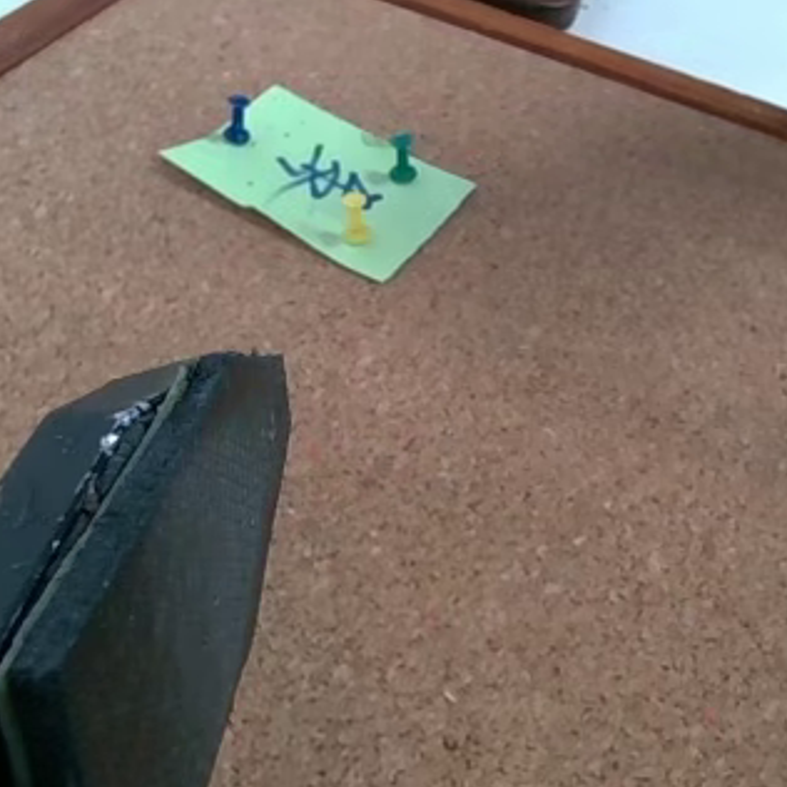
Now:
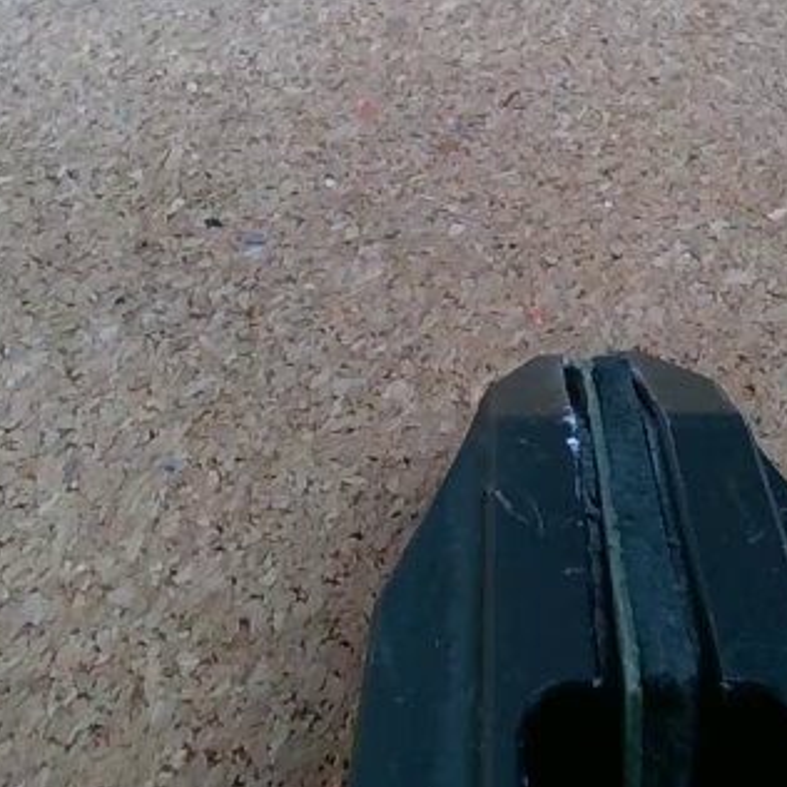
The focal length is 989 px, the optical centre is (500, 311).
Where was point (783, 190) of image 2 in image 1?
[583, 522]
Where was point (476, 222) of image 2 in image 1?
[389, 545]
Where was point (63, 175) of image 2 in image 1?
hidden
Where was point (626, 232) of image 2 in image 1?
[484, 554]
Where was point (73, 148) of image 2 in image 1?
hidden
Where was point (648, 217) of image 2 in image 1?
[498, 543]
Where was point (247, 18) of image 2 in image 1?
hidden
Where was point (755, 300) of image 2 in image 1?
[562, 605]
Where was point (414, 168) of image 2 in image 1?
[347, 500]
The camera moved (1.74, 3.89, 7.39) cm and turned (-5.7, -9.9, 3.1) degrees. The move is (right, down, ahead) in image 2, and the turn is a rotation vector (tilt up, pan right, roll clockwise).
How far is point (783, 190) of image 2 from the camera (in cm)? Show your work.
Same point in image 1: (583, 522)
Lens distortion: small
With the camera's turn undone = (583, 522) rotated by (5.7, 9.9, -3.1) degrees = (766, 416)
Parallax in y = 416 - 190 = 226 px
Pixels from centre = 416 - 311 = 105 px
Depth = (focal length · move down - pixels from centre · move ahead) / parallax = (989 · 3.89 - 105 · 7.39) / 226 = (3847.21 - 775.95) / 226 = 3071.26 / 226 = 13.6 cm
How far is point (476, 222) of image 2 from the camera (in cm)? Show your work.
Same point in image 1: (389, 545)
Lens distortion: small
With the camera's turn undone = (389, 545) rotated by (5.7, 9.9, -3.1) degrees = (571, 443)
Parallax in y = 443 - 222 = 221 px
Pixels from centre = 443 - 311 = 132 px
Depth = (focal length · move down - pixels from centre · move ahead) / parallax = (989 · 3.89 - 132 · 7.39) / 221 = (3847.21 - 975.48) / 221 = 2871.73 / 221 = 13.0 cm
